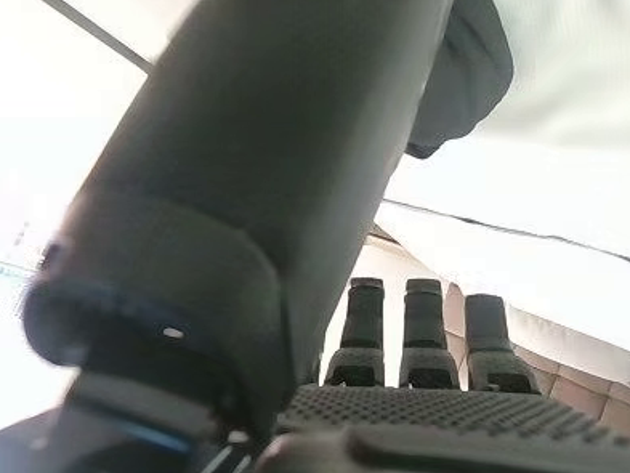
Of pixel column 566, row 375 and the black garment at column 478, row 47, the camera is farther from pixel column 566, row 375.
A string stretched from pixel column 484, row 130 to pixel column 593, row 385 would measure 1.9m.
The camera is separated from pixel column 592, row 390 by 2.0m.
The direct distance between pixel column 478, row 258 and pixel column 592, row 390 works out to 1.4m.
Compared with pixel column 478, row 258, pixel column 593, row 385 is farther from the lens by 1.0m.
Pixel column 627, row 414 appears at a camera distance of 1.9m.
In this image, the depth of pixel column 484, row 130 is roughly 0.6m.
